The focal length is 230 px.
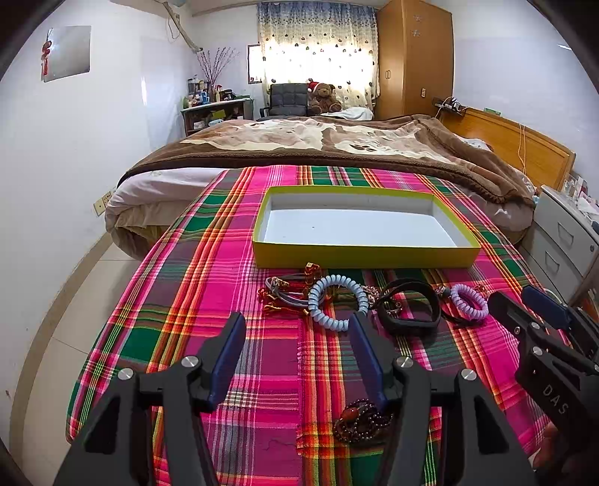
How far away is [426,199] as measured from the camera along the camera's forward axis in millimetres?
336

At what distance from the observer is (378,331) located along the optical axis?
184 mm

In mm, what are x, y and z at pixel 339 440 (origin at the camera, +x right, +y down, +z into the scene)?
(29, 121, 114)

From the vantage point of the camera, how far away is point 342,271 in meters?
0.243

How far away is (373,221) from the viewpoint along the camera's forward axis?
0.318m

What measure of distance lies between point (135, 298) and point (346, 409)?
23.2 centimetres

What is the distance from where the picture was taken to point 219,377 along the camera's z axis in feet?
0.237

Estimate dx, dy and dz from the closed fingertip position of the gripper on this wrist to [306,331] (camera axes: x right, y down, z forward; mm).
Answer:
(9, 27, 56)

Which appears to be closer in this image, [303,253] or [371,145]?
[303,253]

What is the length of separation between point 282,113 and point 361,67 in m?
1.124

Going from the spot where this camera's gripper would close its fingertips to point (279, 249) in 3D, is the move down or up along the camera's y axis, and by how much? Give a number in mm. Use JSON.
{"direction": "up", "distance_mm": 43}

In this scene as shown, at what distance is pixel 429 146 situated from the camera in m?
1.178

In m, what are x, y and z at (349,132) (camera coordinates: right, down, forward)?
(0.336, -0.781, 1.260)

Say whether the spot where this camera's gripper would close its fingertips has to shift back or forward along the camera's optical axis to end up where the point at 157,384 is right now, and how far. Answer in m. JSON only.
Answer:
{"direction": "back", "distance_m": 0.068}

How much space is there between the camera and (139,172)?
2.031ft

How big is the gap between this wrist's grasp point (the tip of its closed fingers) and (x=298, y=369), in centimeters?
5.8

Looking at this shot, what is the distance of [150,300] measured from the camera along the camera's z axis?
0.669 feet

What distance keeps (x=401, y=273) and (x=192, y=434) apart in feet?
0.805

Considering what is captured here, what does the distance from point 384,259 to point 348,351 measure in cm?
10.9

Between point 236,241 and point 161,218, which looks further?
point 161,218

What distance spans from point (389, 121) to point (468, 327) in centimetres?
204.1

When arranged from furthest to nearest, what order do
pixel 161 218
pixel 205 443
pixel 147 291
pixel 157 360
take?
pixel 161 218, pixel 147 291, pixel 157 360, pixel 205 443

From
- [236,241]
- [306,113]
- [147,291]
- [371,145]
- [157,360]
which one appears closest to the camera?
[157,360]

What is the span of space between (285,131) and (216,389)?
130.9 centimetres

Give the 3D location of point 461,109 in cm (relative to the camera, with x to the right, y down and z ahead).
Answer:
(137.5, -123.0, 123.7)

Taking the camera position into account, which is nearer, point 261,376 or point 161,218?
point 261,376

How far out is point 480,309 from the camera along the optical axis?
0.617 ft
